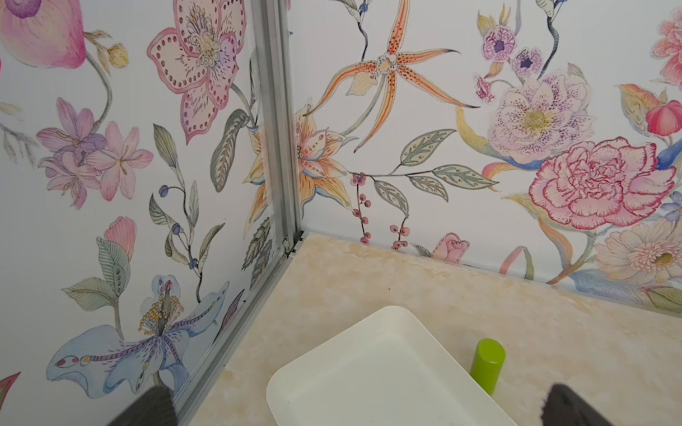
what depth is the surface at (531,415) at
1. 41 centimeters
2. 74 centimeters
1.
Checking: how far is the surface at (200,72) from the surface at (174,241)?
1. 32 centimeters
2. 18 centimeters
2.
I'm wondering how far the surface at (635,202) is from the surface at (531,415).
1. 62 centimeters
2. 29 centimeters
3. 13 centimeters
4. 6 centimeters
2.
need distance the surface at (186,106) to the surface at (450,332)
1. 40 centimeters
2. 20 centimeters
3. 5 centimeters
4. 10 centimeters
1.
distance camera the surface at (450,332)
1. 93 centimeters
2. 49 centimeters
2.
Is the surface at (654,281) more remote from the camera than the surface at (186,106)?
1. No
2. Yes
2.
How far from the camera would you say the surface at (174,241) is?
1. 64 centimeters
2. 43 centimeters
2.
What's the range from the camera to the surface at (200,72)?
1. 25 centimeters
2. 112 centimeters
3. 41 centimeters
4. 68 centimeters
3.
